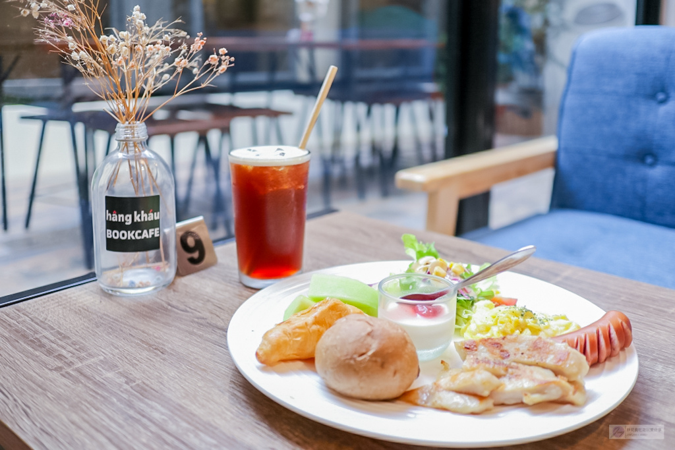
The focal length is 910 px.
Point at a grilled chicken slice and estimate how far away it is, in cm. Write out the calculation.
Location: (526, 354)
Endpoints: (455, 345), (588, 364)
Size in pixels = sqrt((588 - 455)**2 + (364 - 345)**2) = 134 px
Actual size ~ 9.3 cm
Distance = focal length * actual size / size in pixels = 910 * 9.3 / 134 = 63.2 cm
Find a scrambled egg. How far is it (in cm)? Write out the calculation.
Location: (513, 321)
Endpoints: (469, 321), (578, 326)
Size in pixels = sqrt((578 - 469)**2 + (326 - 321)**2) = 109 px
Actual size ~ 8.6 cm
Distance = focal length * actual size / size in pixels = 910 * 8.6 / 109 = 71.8 cm
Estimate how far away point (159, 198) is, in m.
0.802
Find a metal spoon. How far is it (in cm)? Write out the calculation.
Location: (478, 275)
Endpoints: (405, 300), (536, 248)
Size in pixels = sqrt((536 - 405)**2 + (300 - 248)**2) = 141 px
Actual size ~ 10.9 cm
Distance = focal length * actual size / size in pixels = 910 * 10.9 / 141 = 70.3 cm
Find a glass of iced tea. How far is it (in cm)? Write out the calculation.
Location: (269, 212)
Endpoints: (267, 284), (270, 145)
Size in pixels = sqrt((270 - 267)**2 + (284 - 145)**2) = 139 px
Actual size ~ 12.5 cm
Distance = focal length * actual size / size in pixels = 910 * 12.5 / 139 = 81.8 cm
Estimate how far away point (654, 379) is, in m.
0.669
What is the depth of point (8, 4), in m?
1.052
